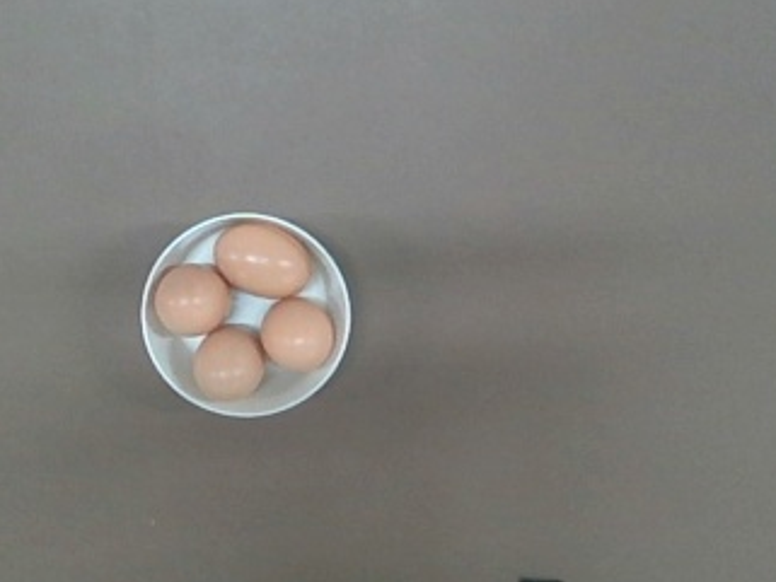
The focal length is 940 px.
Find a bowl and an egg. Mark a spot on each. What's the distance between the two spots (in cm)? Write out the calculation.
Bowl: at (284, 390), depth: about 54.9 cm
Egg: at (262, 257), depth: about 53.1 cm
Offset across the image: about 7.9 cm
Depth offset = 54.9 - 53.1 = 1.8 cm
Distance = sqrt(offset across the image^2 + depth offset^2) = sqrt(7.9^2 + 1.8^2) = 8.1 cm
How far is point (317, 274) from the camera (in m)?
0.566
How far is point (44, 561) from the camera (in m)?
0.605
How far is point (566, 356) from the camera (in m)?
0.589
